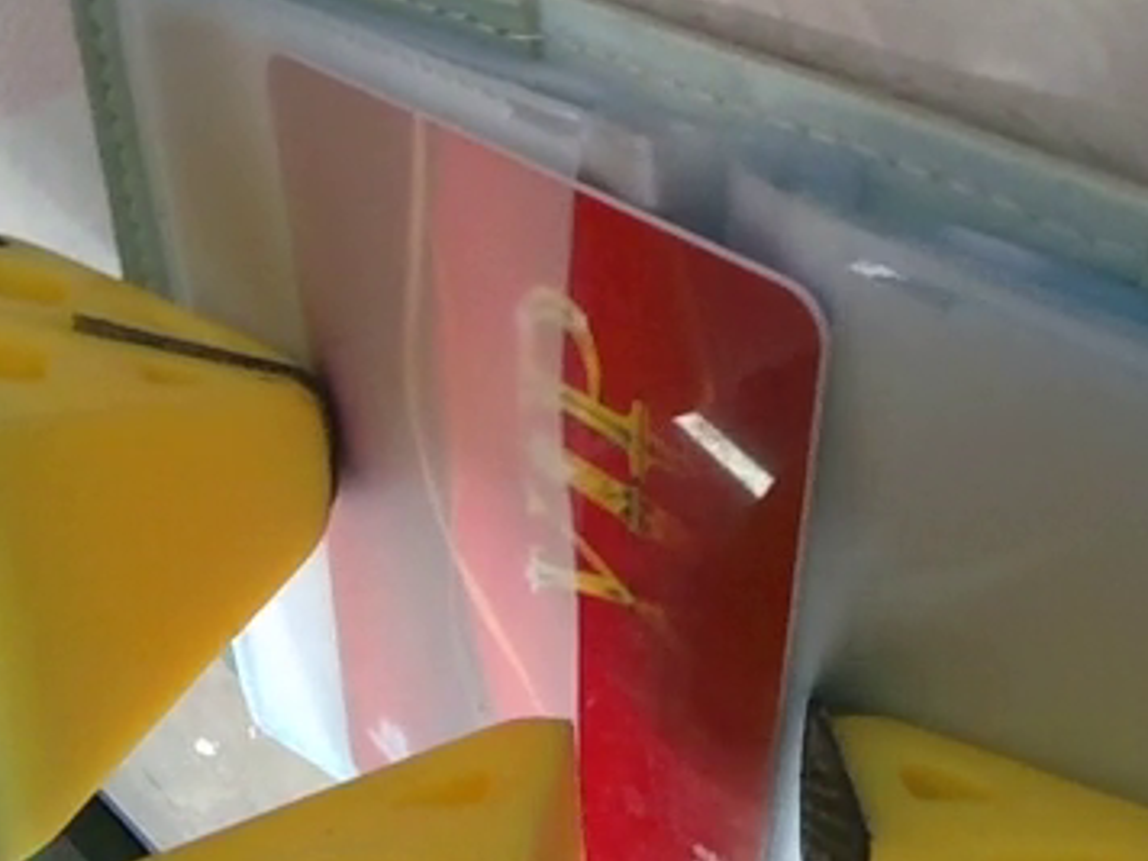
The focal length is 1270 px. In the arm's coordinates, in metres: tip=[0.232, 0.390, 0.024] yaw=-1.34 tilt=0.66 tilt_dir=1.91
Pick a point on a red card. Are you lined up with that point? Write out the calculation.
Red card: pixel (578, 395)
Where the gripper would land if lowered vertically: (726, 748)
Error right in the picture: about -0.015 m
Error up in the picture: about 0.025 m
Picture right, in the arm's axes = (cos(yaw), sin(yaw)) = (cos(-1.34), sin(-1.34)) = (0.229, -0.973)
Picture up, in the arm's axes = (-sin(yaw), cos(yaw)) = (0.973, 0.229)
Move = error right * picture right + error up * picture up = -0.015 * (0.229, -0.973) + 0.025 * (0.973, 0.229) = (0.021, 0.020) m
New position = tip + move = (0.232, 0.390) + (0.021, 0.020) = (0.253, 0.410) m
Length of the move = sqrt(0.021^2 + 0.020^2) = 0.029 m
Lined up (within 0.02 m)? 0.029 >= 0.02, so no
